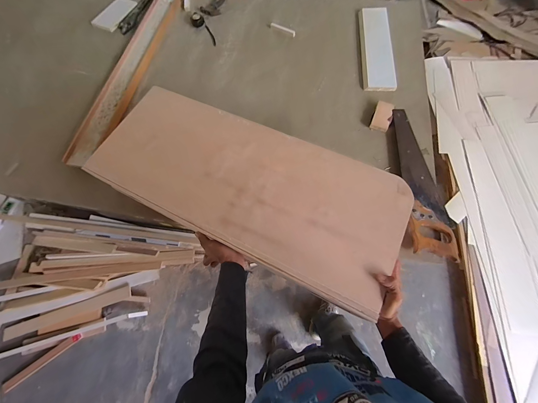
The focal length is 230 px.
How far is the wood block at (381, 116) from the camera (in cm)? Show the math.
Edges: (387, 102), (378, 130)
True span ≈ 10.7 cm
Span in pixels = √((387 − 378)² + (130 − 102)²) = 29 px
Depth = focal length × true span / span in pixels = 230 × 10.7 / 29 = 84.9 cm
